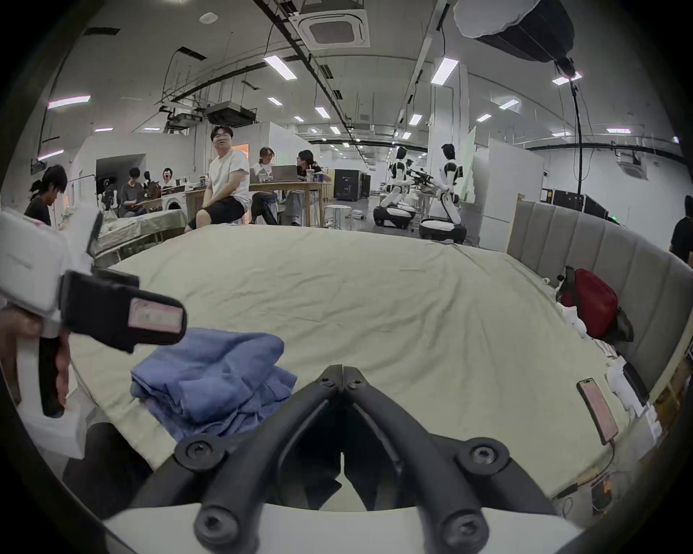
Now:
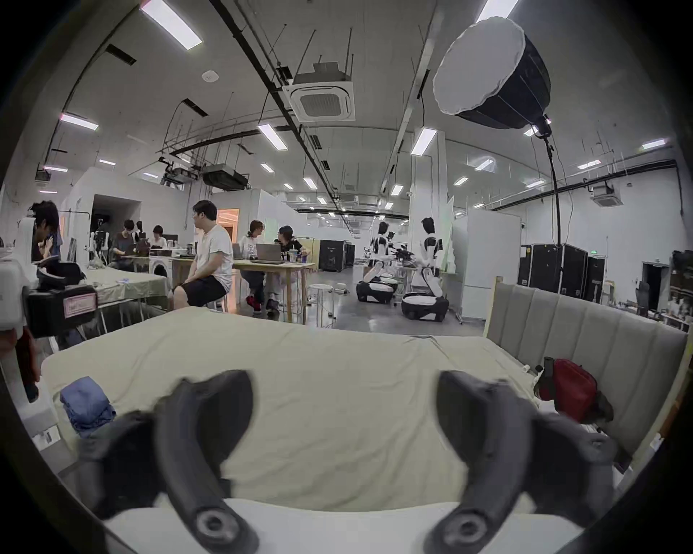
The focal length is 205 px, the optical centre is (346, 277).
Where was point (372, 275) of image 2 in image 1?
[389, 200]
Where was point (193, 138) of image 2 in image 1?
[193, 82]
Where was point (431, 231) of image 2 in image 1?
[451, 157]
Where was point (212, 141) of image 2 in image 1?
[214, 80]
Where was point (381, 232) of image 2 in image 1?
[399, 157]
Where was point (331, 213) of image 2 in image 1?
[346, 144]
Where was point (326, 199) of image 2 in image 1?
[339, 128]
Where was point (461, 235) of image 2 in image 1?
[481, 166]
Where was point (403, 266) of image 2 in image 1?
[421, 194]
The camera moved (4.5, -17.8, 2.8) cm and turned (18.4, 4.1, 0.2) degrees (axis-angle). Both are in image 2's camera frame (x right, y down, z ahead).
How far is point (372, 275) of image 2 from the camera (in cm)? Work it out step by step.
Same point in image 1: (389, 200)
Lens distortion: small
Without the rotation = (389, 200) rotated by (-18.4, -4.1, -0.2) degrees = (371, 270)
Shift in y = 270 − 275 = -5 px, too small to triangulate
Depth ≈ 390.3 cm
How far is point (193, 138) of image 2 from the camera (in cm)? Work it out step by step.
Same point in image 1: (193, 82)
Lens distortion: too large to triangulate
Depth ≈ 495.7 cm
